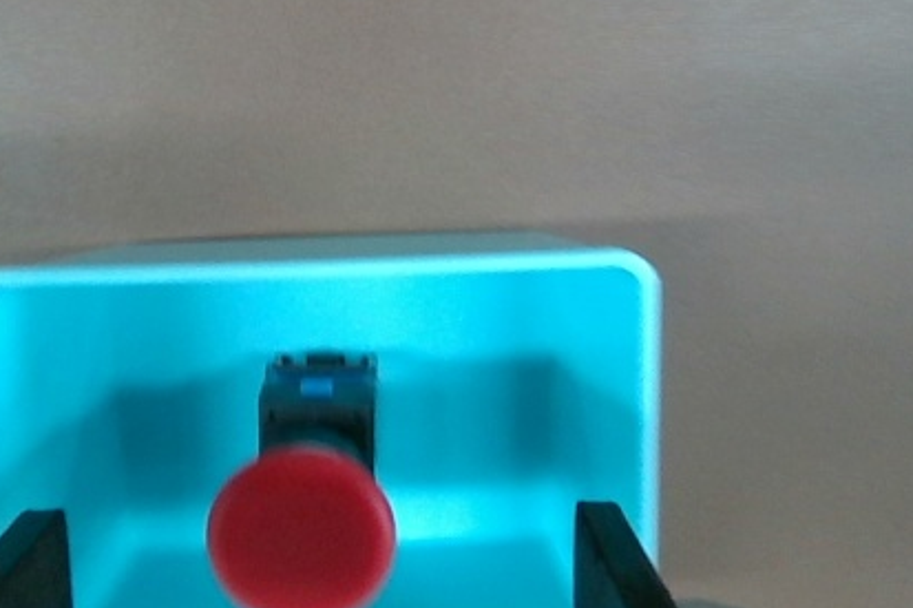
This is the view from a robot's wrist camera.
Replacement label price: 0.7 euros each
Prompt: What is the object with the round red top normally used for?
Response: Pressing to stop a machine

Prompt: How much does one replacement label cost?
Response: 0.7 euros

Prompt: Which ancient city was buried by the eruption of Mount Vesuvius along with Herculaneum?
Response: Pompeii

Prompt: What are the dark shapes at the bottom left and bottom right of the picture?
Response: They are the fingers of the gripper.

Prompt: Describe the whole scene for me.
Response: A bright cyan plastic bin sits on a plain greyish-brown surface. Inside it is a black part with a round red push-button top, and two dark gripper fingers show at the bottom edges of the view.

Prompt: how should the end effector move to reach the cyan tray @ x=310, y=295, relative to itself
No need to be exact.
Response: 0.01 metres left, then 0.03 metres up, then 0.08 metres forward

